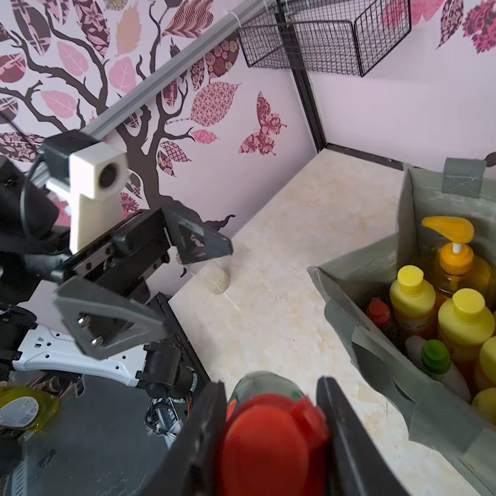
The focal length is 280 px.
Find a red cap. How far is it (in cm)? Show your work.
Location: (272, 460)
Edges: (221, 445), (323, 445)
Size in the image = 323 − 221 = 102 px
Real size ≈ 2.5 cm
Depth = focal length × real size / size in the image = 280 × 2.5 / 102 = 6.9 cm
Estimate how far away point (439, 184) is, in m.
0.350
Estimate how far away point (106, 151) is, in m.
0.204
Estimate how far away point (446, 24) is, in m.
0.515
